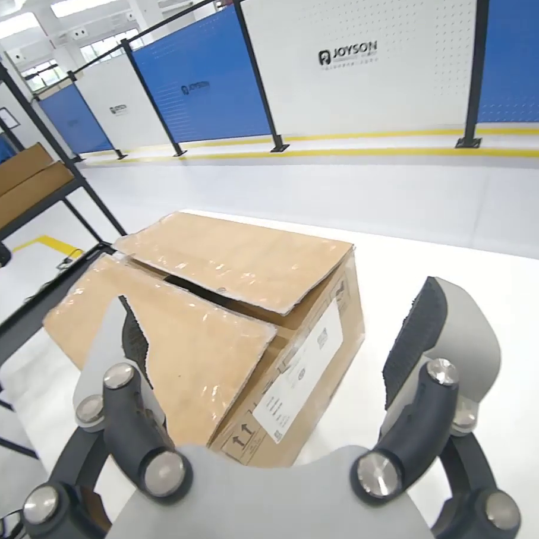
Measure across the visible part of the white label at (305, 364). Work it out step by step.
True size ~ 12.5 cm
Edges: (265, 429), (338, 313)
Apparent size = sqrt((338 - 265)**2 + (429 - 313)**2) = 137 px
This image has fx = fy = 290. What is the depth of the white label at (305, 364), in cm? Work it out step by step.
Depth = focal length * true size / apparent size = 290 * 12.5 / 137 = 26.5 cm
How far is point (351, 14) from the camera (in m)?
1.67
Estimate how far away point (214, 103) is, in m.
2.64
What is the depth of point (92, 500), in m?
0.07
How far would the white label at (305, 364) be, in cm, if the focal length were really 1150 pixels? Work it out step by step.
Depth = focal length * true size / apparent size = 1150 * 12.5 / 137 = 104.9 cm
